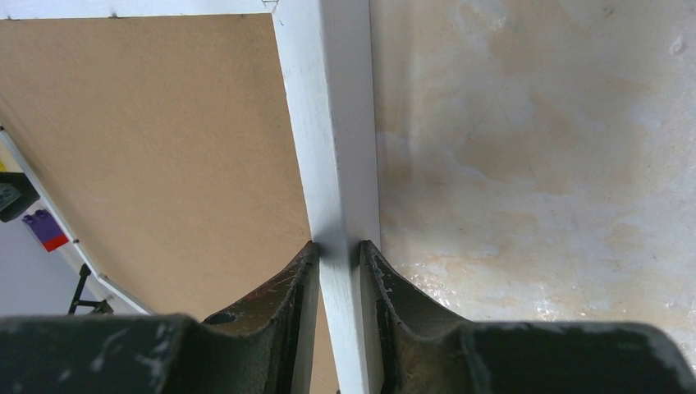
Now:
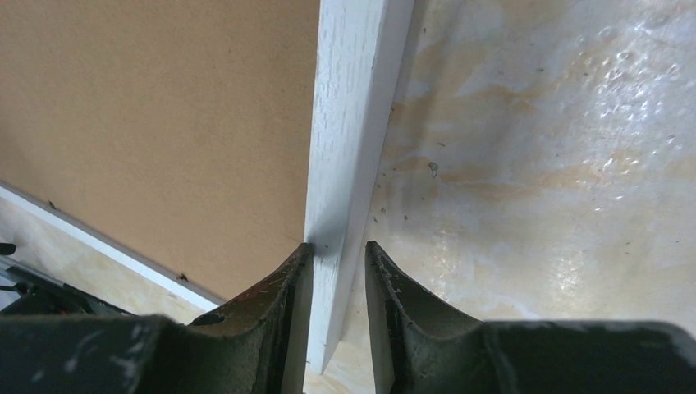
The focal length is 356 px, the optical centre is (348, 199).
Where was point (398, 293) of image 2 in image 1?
on the gripper
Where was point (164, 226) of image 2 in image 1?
hidden
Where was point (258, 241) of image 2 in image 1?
hidden
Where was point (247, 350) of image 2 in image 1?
on the gripper
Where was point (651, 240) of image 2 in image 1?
hidden
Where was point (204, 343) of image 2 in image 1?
on the gripper
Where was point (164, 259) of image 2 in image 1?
hidden
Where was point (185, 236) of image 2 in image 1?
hidden
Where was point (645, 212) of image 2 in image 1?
hidden
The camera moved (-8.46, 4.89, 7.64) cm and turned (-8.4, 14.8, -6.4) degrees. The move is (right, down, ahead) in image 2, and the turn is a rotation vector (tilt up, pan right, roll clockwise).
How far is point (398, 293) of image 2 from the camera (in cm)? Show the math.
In image 1: it moves with the camera, so can't triangulate
Estimated depth ≈ 9.0 cm
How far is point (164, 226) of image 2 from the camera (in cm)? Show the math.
In image 1: hidden, so can't triangulate
Estimated depth ≈ 23.1 cm
